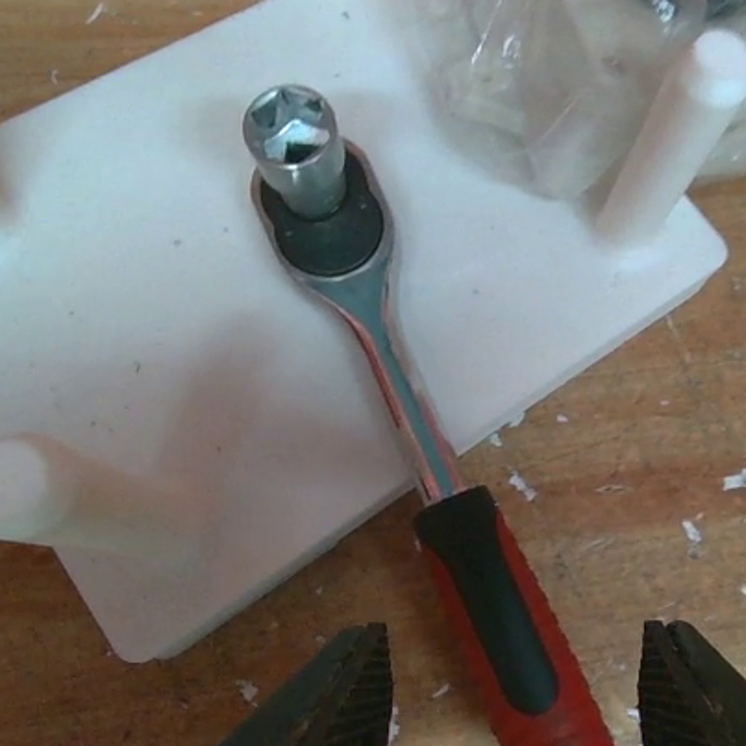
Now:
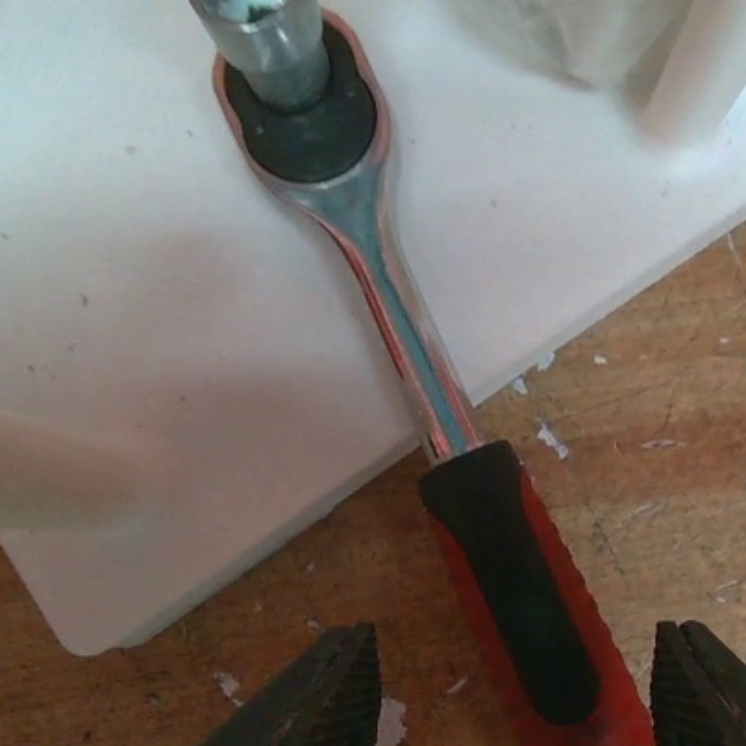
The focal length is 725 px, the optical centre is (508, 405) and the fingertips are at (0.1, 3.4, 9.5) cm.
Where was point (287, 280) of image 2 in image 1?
[306, 351]
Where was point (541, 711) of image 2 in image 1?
[514, 704]
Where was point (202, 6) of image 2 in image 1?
[253, 143]
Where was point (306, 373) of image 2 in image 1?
[321, 428]
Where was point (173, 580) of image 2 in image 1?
[208, 600]
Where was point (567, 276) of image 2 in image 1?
[535, 351]
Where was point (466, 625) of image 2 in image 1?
[451, 638]
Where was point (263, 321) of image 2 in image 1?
[286, 385]
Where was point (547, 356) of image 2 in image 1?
[518, 415]
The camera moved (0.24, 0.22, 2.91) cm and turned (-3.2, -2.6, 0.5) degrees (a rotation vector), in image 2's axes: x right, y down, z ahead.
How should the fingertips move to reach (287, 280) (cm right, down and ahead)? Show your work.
In image 1: (306, 351)
Lens distortion: small
With the camera's turn undone = (306, 351) rotated by (3.2, 2.6, -0.5) degrees = (339, 313)
Shift in x = 339 - 287 = 52 px
Pixels from centre = 339 - 508 = -169 px
Depth = (focal length × move right - pixels from centre × move ahead) / shift = (725 × 0.24 - (-169) × 2.91) / 52 = (174 - (-491.79)) / 52 = 665.79 / 52 = 12.8 cm
Right of the camera = (x - centre x) × depth / focal length = (287 - 508) × 12.8 / 725 = -3.9 cm
Down from the camera = (y - centre y) × depth / focal length = (280 - 405) × 12.8 / 725 = -2.2 cm
Offset = (right, down, depth) - fingertips = (-3.9, -2.2, 12.8) - (0.1, 3.4, 9.5) = (-4.0, -5.6, 3.3) cm
Between the fingers? no
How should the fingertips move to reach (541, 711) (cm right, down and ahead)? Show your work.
In image 1: (514, 704)
Lens distortion: small
With the camera's turn undone = (514, 704) rotated by (3.2, 2.6, -0.5) degrees = (549, 658)
Shift in y = 658 - 711 = -53 px
Pixels from centre = 658 - 405 = 253 px
Depth = (focal length × move down - pixels from centre × move ahead) / shift = (725 × 0.22 - 253 × 2.91) / (-53) = (159.5 - 736.23) / (-53) = -576.73 / (-53) = 10.9 cm
Right of the camera = (x - centre x) × depth / focal length = (541 - 508) × 10.9 / 725 = 0.5 cm
Down from the camera = (y - centre y) × depth / focal length = (711 - 405) × 10.9 / 725 = 4.6 cm
Offset = (right, down, depth) - fingertips = (0.5, 4.6, 10.9) - (0.1, 3.4, 9.5) = (0.4, 1.2, 1.4) cm
Between the fingers? maybe
